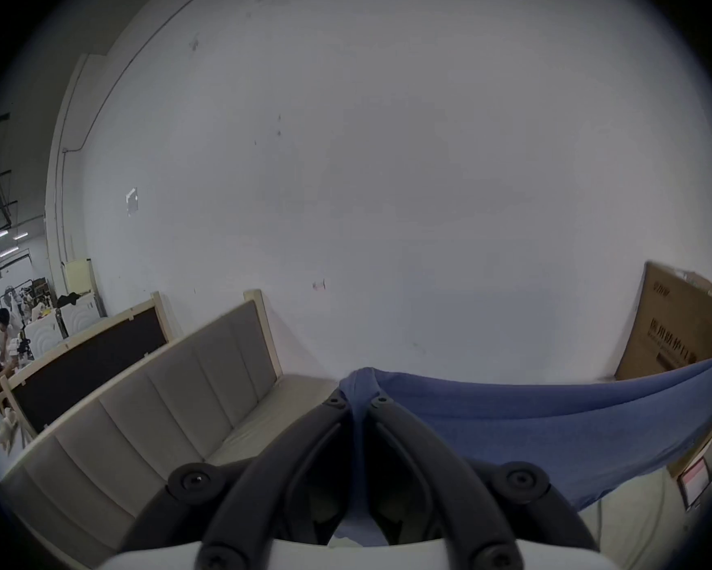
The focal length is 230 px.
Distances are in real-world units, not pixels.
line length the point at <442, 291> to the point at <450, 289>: 2.4 cm
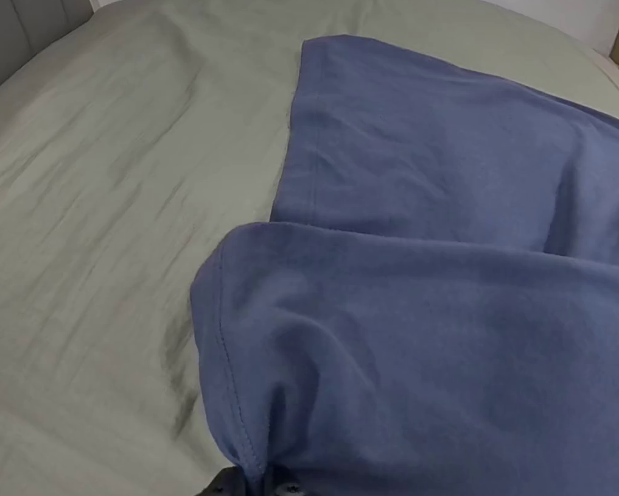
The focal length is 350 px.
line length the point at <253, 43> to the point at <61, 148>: 22.0 cm
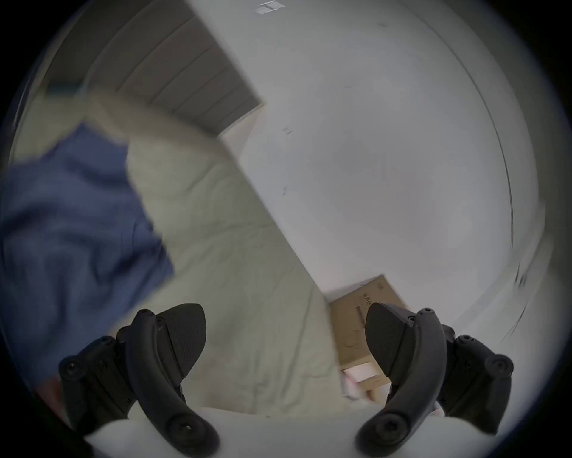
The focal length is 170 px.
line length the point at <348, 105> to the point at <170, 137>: 106.2 cm
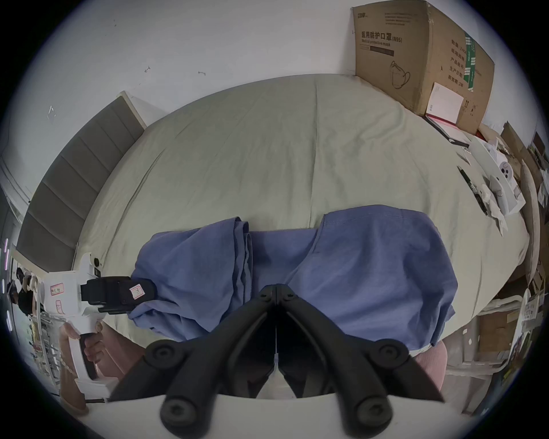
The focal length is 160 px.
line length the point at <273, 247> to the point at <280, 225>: 3.7 cm
